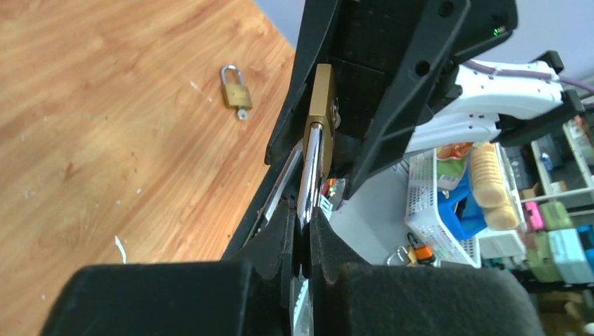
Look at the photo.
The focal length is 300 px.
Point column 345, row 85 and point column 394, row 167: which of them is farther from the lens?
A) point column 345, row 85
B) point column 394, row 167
B) point column 394, row 167
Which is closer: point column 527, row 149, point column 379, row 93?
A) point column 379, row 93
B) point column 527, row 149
A) point column 379, row 93
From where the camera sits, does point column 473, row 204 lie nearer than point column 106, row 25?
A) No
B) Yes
A) No
